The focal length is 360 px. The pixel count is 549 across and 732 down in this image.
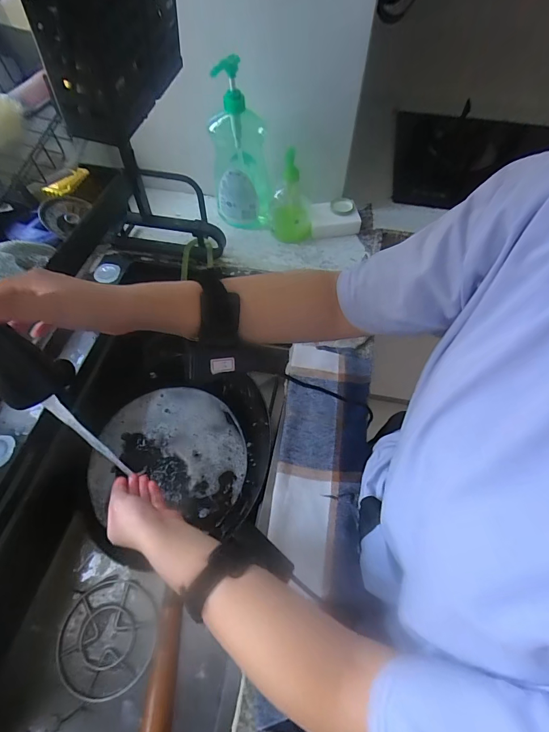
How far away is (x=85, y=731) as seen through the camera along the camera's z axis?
50.3 centimetres

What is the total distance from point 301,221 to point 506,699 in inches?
28.13

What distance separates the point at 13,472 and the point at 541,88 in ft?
4.637

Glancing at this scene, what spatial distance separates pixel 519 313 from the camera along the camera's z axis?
8.71 inches

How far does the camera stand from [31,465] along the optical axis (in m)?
0.536

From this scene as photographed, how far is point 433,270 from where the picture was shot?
27.5cm

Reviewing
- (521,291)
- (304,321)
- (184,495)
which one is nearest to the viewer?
(521,291)

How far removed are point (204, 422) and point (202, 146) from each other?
1.912ft

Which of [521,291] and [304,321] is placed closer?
[521,291]

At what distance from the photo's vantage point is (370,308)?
322 millimetres

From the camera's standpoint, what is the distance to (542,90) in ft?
3.031

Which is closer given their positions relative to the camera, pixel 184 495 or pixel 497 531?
pixel 497 531

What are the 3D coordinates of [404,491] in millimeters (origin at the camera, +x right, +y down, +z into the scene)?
(104, 101, 292)

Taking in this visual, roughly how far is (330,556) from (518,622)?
0.301m

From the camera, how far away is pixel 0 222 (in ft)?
1.614

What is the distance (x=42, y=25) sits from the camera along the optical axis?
0.223 metres

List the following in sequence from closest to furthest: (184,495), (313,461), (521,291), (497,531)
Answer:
1. (497,531)
2. (521,291)
3. (313,461)
4. (184,495)

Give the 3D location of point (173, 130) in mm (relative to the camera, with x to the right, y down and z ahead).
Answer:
(-194, -453, 698)

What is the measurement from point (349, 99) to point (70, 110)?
565 millimetres

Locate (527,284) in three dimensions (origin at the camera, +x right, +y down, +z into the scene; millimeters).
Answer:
(157, -51, 225)

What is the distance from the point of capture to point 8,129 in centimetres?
42.1

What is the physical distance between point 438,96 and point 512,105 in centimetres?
41.9

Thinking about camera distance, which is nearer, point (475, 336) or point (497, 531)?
point (497, 531)
